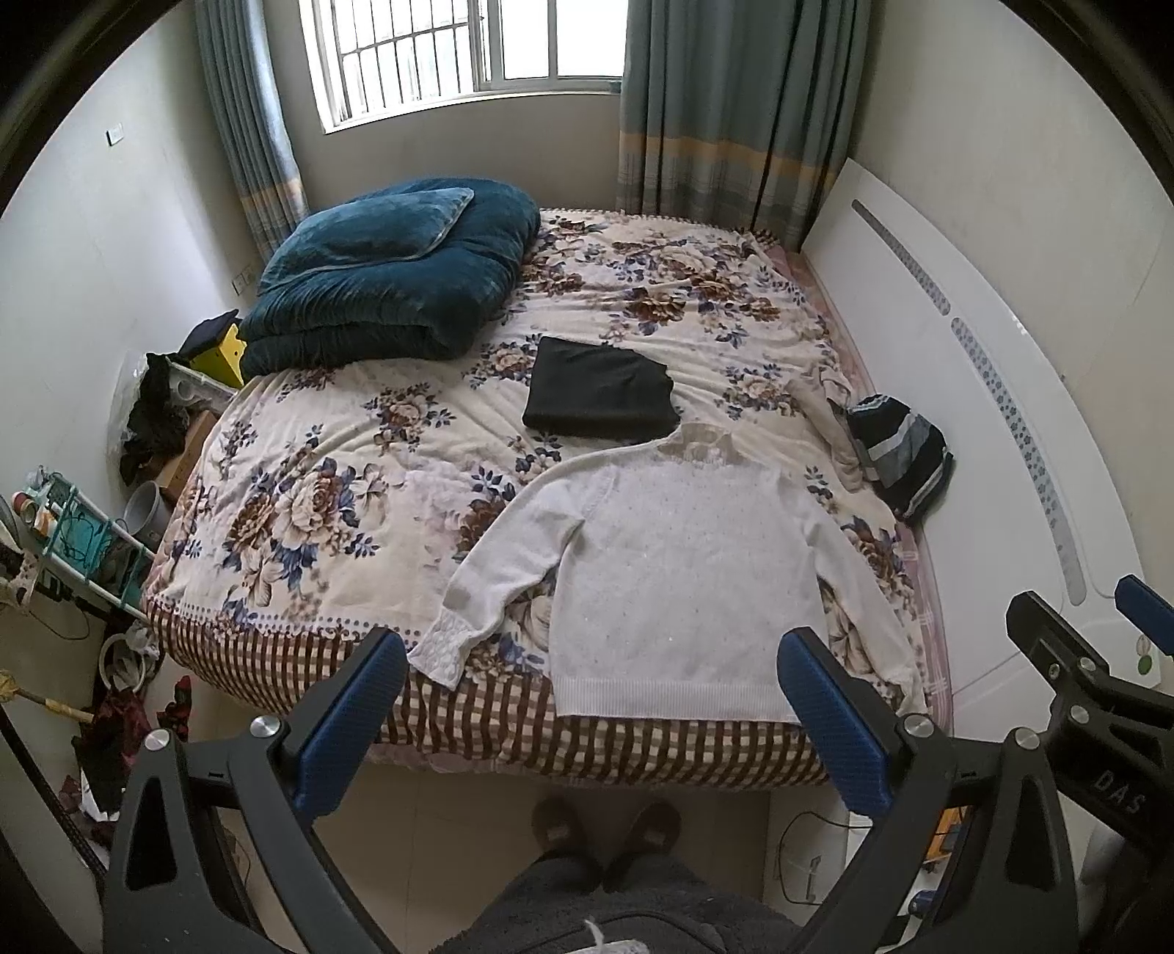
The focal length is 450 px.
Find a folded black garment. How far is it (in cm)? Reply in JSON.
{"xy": [598, 389], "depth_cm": 90.8}
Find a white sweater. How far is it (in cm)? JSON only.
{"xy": [662, 574], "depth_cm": 75.6}
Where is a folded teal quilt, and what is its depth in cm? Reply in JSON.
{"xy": [389, 285], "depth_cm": 88.0}
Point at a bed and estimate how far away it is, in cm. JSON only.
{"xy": [293, 514], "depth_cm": 77.7}
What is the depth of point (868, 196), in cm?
102.1
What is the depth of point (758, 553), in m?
0.78
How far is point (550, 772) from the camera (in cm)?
62.0
